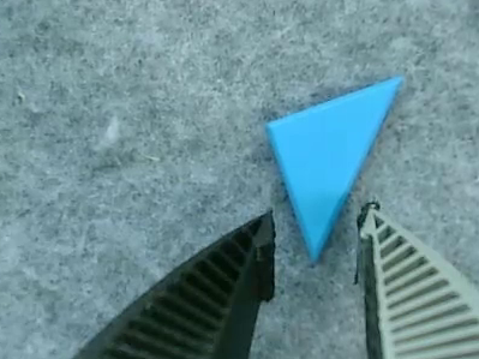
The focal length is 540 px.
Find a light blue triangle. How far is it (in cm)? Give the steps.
Position in the image: (322, 142)
Edges: (268, 127), (358, 170)
Size in pixels = sqrt((358 - 268)^2 + (170 - 127)^2) = 100 px
Actual size: about 2.4 cm
Distance from the camera = focal length * actual size / size in pixels = 540 * 2.4 / 100 = 13.0 cm
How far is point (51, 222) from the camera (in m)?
0.145
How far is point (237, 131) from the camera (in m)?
0.139
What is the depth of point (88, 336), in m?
0.141
